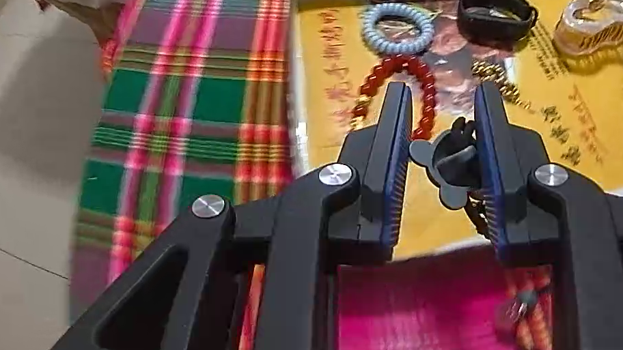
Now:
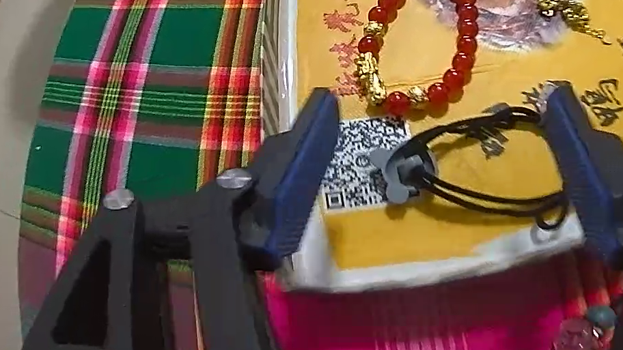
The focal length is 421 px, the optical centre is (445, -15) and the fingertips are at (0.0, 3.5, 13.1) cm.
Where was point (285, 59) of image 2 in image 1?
[297, 121]
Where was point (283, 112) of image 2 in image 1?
[299, 158]
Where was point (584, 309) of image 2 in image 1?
[515, 293]
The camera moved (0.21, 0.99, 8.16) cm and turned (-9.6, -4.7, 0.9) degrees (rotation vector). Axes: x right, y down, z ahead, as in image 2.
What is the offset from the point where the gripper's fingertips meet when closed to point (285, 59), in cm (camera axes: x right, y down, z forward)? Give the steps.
In image 1: (297, 121)
Lens distortion: too large to triangulate
Estimated depth ≈ 17.7 cm
Right of the camera ≈ -7.2 cm
Down from the camera ≈ 3.3 cm
From the fingertips = (right, down, depth) − fingertips = (-7.2, 3.3, 17.7) − (0.0, 3.5, 13.1) = (-7.2, -0.2, 4.6) cm
Between the fingers? no
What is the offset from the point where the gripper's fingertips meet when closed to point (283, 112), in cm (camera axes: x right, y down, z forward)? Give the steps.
In image 1: (299, 158)
Lens distortion: too large to triangulate
Estimated depth ≈ 15.5 cm
Right of the camera ≈ -6.5 cm
Down from the camera ≈ 5.1 cm
From the fingertips = (right, down, depth) − fingertips = (-6.5, 5.1, 15.5) − (0.0, 3.5, 13.1) = (-6.5, 1.6, 2.4) cm
Between the fingers? no
